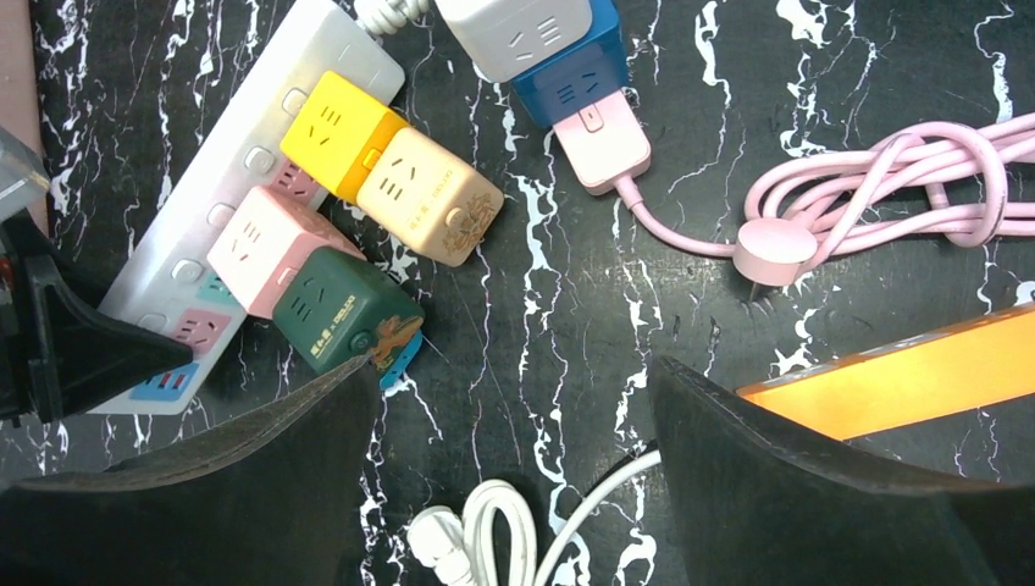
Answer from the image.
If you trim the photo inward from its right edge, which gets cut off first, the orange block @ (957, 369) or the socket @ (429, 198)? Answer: the orange block
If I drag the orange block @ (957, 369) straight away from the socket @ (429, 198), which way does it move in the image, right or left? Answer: right
